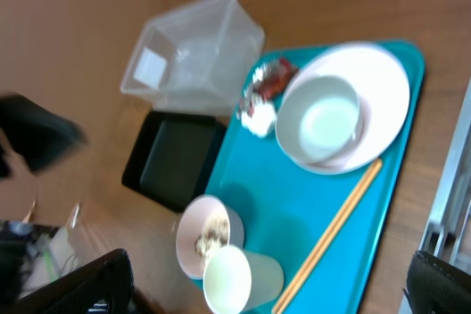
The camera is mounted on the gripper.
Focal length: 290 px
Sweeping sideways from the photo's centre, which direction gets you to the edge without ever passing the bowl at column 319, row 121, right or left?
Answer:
left
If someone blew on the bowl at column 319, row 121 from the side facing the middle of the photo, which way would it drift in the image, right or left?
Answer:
right
